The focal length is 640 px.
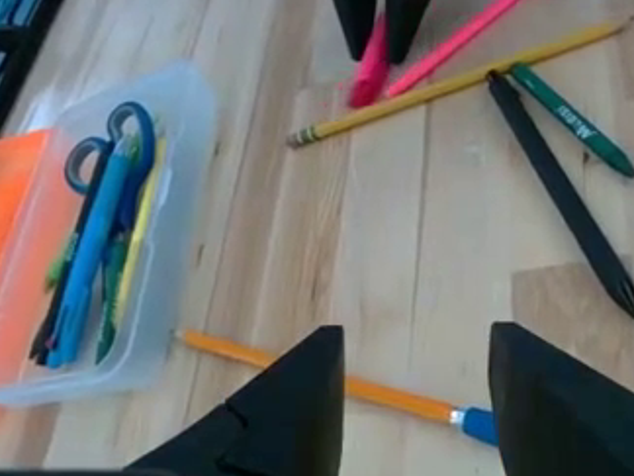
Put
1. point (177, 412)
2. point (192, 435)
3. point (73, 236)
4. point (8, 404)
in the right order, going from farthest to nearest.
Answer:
point (73, 236) → point (8, 404) → point (177, 412) → point (192, 435)

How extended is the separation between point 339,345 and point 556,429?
1.35 inches

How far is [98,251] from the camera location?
39.2 cm

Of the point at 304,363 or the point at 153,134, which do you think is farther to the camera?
the point at 153,134

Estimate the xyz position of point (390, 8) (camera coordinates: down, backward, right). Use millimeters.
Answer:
(-122, -336, 40)

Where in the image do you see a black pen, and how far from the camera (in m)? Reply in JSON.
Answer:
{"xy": [564, 198], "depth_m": 0.252}

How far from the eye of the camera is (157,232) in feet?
1.136

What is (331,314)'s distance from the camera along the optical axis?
297 millimetres

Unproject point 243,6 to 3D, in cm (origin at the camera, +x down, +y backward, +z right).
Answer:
(-17.6, -49.0, -5.5)

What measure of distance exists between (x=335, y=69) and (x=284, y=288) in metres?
0.147

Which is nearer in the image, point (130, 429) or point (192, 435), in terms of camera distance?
point (192, 435)

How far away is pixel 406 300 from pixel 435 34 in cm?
16.4

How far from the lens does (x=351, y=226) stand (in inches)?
12.53

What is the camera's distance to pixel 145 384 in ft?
1.112

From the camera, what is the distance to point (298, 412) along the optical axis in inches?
2.85

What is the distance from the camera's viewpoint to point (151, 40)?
54.7 cm

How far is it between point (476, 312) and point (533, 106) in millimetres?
104

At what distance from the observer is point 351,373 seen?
0.276 metres
